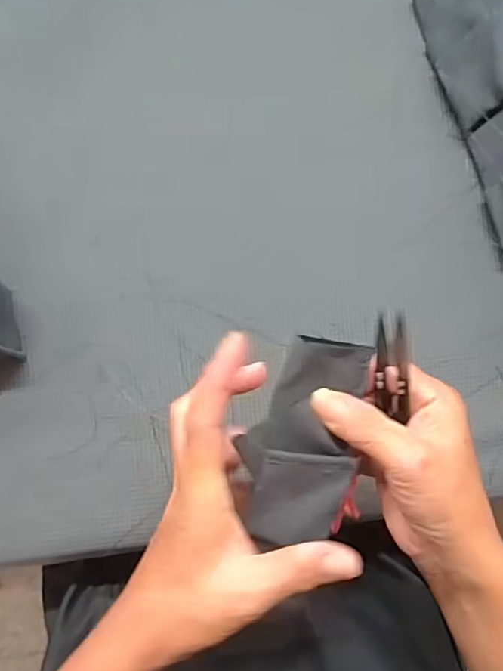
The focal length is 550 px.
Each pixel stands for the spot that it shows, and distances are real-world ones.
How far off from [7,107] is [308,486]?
0.339 metres

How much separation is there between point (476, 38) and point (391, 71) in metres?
0.060

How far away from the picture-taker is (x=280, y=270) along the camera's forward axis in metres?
0.410

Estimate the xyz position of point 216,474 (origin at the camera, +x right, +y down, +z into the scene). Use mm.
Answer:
(-14, 63, 230)

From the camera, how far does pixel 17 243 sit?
0.399 m

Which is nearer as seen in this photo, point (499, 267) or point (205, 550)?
point (205, 550)

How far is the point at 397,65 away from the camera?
43.5cm

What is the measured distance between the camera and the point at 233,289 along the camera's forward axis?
40.3 cm

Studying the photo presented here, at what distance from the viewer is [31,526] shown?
0.375 meters

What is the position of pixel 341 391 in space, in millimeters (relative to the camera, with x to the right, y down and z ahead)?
(44, 30, 254)

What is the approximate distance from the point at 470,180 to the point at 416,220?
0.163ft

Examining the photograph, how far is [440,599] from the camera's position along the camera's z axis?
0.875 feet

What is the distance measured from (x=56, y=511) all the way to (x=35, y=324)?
0.130 metres

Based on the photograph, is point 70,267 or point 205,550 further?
point 70,267

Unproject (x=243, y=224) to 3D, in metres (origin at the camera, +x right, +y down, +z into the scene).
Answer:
(-0.003, -0.073, 0.416)

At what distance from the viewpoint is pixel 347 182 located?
425 mm

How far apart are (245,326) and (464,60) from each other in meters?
0.238

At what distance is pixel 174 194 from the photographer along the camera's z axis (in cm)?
41.6

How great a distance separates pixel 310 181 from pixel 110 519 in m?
0.283

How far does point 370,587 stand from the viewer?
374mm
